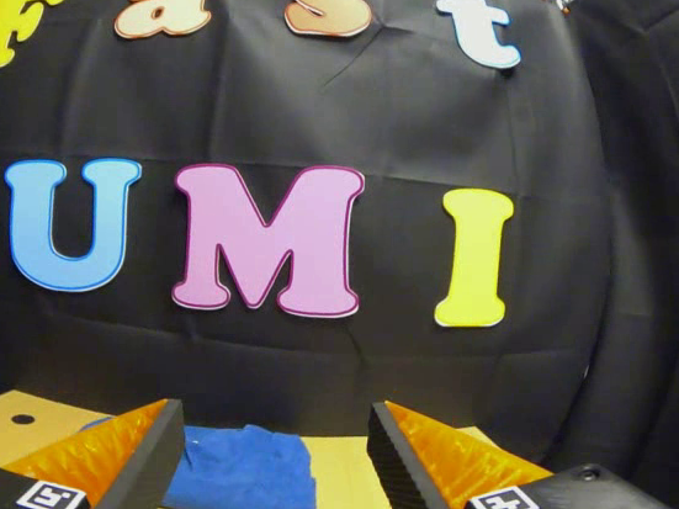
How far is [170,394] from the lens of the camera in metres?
0.696

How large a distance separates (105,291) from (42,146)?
379mm

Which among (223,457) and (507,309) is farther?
(507,309)

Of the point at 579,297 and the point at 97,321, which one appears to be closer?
the point at 97,321

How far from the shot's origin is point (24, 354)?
63.6 centimetres

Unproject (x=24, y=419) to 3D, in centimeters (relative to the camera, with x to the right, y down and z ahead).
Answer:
(-62.5, 40.7, 54.8)

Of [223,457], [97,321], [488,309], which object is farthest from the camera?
[488,309]

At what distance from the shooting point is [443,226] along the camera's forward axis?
75.5cm

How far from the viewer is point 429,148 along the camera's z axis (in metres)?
0.759

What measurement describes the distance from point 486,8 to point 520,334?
36.82 inches

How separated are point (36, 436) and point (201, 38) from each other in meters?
0.989

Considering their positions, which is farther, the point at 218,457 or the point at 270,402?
the point at 270,402

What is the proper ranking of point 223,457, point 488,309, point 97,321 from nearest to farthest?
point 223,457
point 97,321
point 488,309

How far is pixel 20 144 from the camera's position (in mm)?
602

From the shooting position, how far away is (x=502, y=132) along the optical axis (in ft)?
2.609

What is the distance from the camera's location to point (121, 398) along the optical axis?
68.3 cm

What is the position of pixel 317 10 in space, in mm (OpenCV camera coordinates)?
(-27, -622, 733)

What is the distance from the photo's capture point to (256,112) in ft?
2.307

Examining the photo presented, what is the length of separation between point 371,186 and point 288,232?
7.25 inches

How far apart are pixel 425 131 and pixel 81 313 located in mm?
815

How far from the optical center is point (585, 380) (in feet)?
2.582

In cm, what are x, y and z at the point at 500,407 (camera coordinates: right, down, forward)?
(38.0, 39.3, 78.9)

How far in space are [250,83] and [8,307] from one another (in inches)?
29.74
